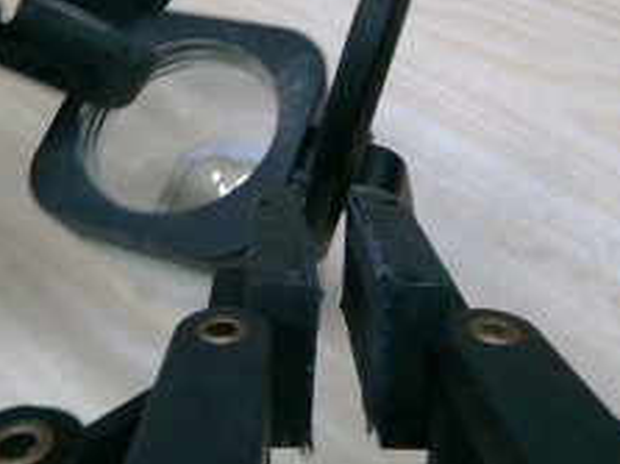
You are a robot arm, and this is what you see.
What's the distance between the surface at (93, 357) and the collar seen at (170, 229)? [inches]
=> about 4.1 inches
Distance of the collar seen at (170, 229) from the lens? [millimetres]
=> about 150 millimetres
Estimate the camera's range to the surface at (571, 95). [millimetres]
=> about 247 millimetres
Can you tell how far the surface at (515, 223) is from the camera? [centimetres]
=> about 23.0 centimetres
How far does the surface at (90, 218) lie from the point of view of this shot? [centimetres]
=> about 15.4 centimetres
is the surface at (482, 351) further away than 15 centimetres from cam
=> nope
